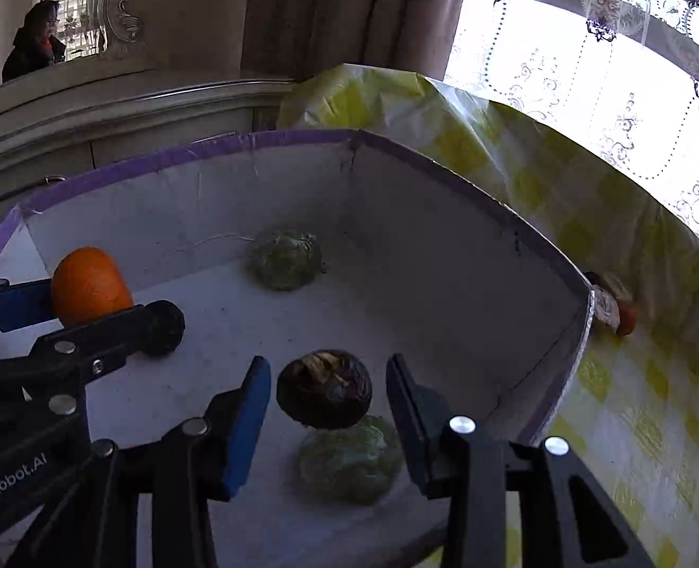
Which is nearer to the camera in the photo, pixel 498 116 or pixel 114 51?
pixel 498 116

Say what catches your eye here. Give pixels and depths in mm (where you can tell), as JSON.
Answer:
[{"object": "yellow checked cloth", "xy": [649, 413]}, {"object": "dark brown fruit", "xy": [324, 389], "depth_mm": 104}, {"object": "green fruit", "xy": [350, 460], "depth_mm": 154}, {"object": "purple-rimmed white box", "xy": [203, 147], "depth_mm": 218}]

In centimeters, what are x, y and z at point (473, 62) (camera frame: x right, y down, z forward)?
(24.6, -42.4, 49.5)

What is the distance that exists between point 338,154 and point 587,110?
1.548 ft

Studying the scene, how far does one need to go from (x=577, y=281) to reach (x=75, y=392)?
0.242 metres

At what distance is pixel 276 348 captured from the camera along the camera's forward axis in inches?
9.29

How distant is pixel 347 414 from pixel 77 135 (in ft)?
1.562

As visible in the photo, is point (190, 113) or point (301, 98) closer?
point (301, 98)

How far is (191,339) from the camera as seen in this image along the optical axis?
226 mm

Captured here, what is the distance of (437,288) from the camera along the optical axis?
27.4 cm

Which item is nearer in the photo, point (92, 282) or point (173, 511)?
point (173, 511)

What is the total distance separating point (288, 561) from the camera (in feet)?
0.425

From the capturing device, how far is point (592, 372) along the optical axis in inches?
10.74

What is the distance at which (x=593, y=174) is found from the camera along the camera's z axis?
0.382 m

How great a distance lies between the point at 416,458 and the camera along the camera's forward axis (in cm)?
7.4

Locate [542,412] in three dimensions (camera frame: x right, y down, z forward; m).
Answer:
(0.073, 0.048, 0.101)

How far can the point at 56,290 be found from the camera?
8.8 centimetres

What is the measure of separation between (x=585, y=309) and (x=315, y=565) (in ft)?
0.678
